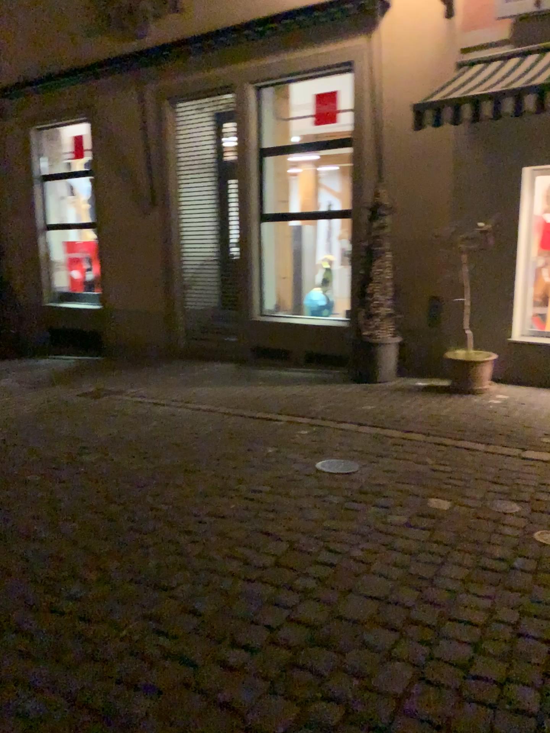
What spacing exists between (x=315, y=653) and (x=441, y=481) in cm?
200

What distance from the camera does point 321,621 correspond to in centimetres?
232

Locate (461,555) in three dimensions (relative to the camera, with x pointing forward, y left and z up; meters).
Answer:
(2.89, -0.89, -0.94)

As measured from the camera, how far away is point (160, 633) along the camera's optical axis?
2.24m

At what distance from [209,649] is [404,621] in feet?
2.47

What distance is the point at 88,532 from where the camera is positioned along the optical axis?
3.11m

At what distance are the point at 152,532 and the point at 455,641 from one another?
5.19 ft

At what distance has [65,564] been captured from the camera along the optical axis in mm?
2775

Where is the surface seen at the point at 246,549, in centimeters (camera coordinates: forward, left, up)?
(291, 13, -92)

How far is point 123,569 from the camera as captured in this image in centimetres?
271

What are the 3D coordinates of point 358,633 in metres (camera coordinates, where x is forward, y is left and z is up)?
(2.25, -0.31, -1.02)

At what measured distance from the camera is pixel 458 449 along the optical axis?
4.48 metres

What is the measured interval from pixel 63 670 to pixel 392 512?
6.31ft

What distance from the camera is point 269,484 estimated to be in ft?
12.5

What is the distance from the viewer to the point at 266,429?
4.91 meters

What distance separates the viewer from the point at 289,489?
3721mm
